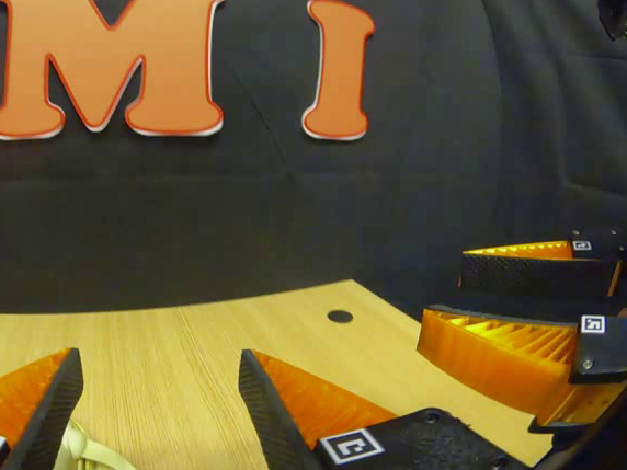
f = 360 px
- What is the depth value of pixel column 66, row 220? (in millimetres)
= 482
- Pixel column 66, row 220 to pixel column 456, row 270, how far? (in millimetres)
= 1090
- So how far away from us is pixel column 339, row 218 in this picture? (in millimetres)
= 768
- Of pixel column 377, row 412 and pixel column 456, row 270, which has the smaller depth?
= pixel column 377, row 412
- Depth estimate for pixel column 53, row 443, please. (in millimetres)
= 71
